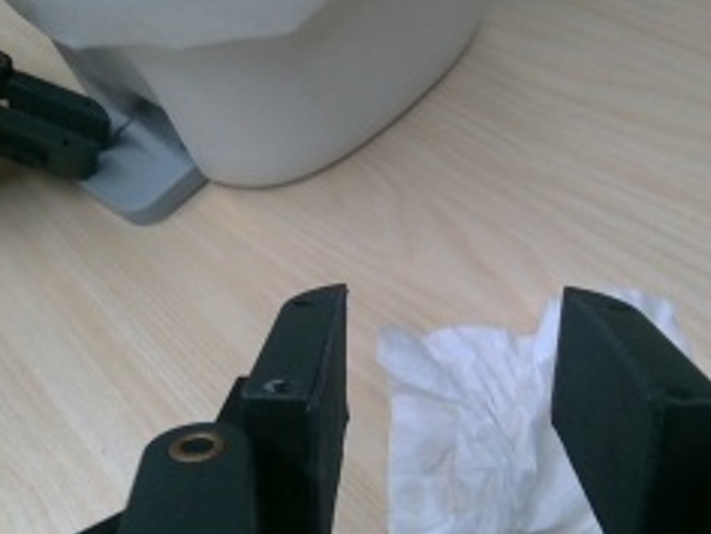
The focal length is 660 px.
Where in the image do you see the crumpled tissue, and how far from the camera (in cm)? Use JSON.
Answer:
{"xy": [489, 484], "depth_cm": 18.9}

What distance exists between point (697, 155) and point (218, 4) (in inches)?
7.38

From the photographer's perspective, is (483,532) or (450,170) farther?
(450,170)

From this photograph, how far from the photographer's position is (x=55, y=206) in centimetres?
29.8

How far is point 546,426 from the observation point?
195mm

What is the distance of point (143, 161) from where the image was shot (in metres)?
0.29

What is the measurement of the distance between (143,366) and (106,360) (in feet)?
0.05

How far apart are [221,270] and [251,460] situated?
197 millimetres

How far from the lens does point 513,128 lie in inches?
11.02

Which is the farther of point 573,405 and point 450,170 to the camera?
point 450,170

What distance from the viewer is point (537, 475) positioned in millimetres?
188

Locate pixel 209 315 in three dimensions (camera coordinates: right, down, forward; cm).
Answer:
(-5.4, 1.8, 24.6)

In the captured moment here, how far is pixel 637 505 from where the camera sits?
71mm

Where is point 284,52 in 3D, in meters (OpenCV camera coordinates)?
(-0.024, -0.073, 0.229)

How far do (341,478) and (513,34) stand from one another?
22.9 cm

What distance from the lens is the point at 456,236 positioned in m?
0.25

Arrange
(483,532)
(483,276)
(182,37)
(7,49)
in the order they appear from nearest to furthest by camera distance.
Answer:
(483,532) → (182,37) → (483,276) → (7,49)

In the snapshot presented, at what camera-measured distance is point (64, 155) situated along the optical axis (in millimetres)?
272
